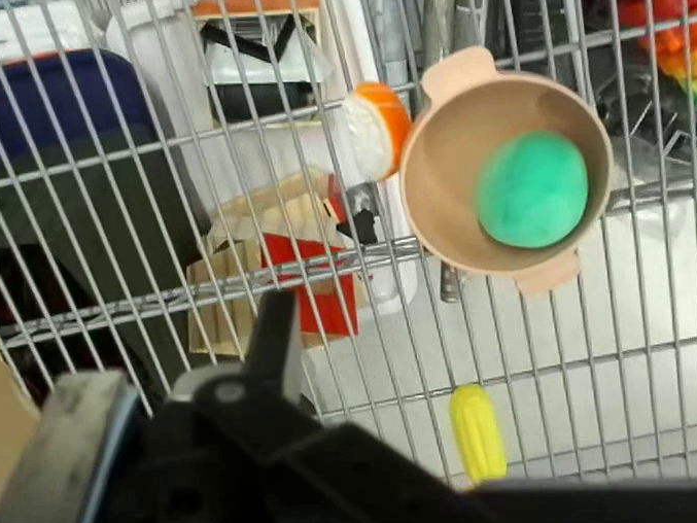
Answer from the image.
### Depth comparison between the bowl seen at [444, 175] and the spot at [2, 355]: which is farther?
The spot at [2, 355] is deeper.

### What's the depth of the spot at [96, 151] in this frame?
Roughly 84.6 cm.

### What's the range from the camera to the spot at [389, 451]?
About 9.4 cm from the camera.

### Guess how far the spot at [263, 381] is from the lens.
12.0 cm or so.

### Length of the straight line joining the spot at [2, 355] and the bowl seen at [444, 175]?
Around 34.1 cm, point to point.

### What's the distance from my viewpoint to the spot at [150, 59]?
About 84.5 cm from the camera.

